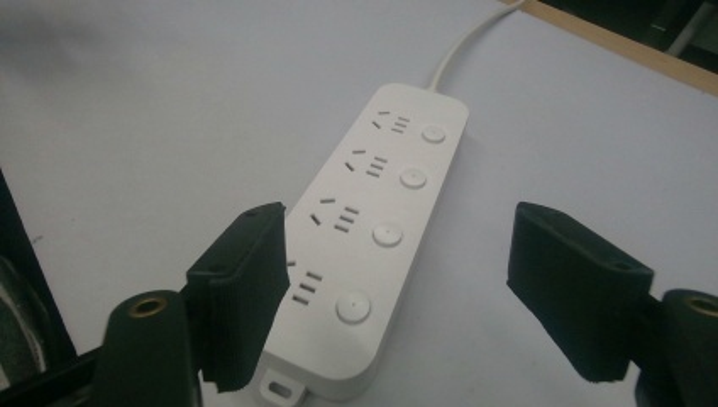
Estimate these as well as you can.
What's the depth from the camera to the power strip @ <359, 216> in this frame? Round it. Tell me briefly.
The depth of the power strip @ <359, 216> is 19 cm.
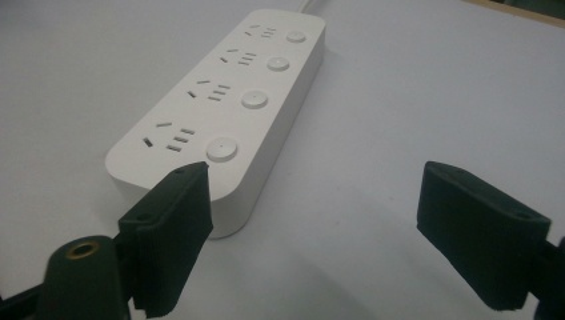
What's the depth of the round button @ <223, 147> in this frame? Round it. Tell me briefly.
The depth of the round button @ <223, 147> is 14 cm.
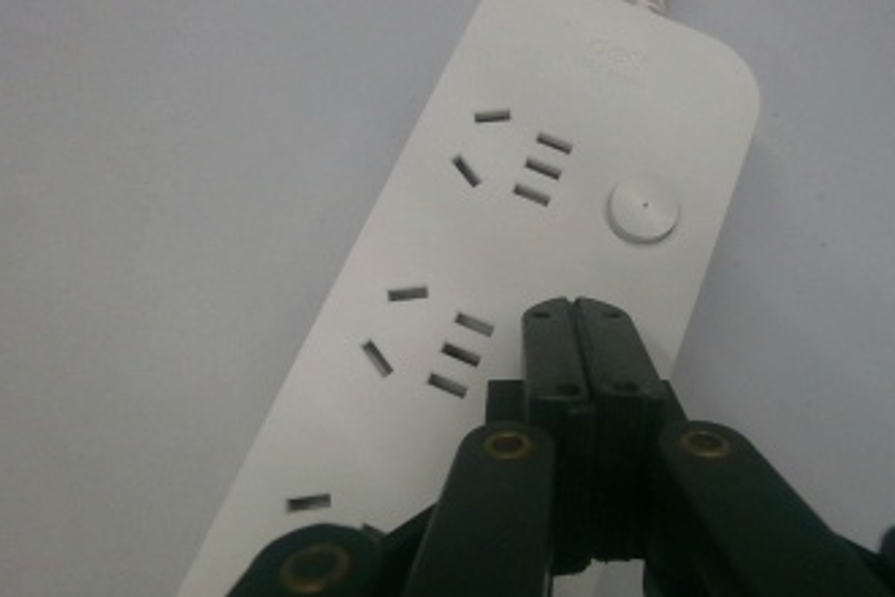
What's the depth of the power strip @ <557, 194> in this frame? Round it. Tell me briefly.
The depth of the power strip @ <557, 194> is 12 cm.
